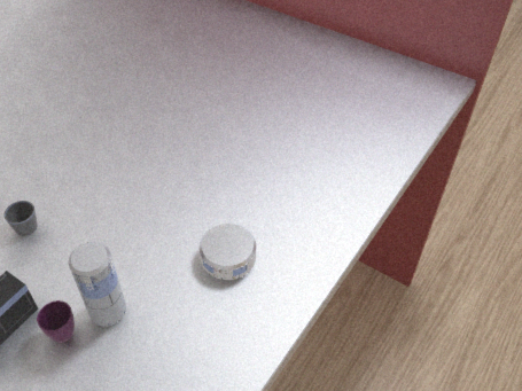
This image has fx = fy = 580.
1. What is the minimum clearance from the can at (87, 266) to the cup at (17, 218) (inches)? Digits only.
7
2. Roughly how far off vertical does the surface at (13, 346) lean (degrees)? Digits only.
90
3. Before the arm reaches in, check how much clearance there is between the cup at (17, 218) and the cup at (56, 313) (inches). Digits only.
7
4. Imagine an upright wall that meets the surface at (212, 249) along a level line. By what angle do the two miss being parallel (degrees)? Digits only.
90
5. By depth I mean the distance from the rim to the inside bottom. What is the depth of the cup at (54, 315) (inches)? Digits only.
2
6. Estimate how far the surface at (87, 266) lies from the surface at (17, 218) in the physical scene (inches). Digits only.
11
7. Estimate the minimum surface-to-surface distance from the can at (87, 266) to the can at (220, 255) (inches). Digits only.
5
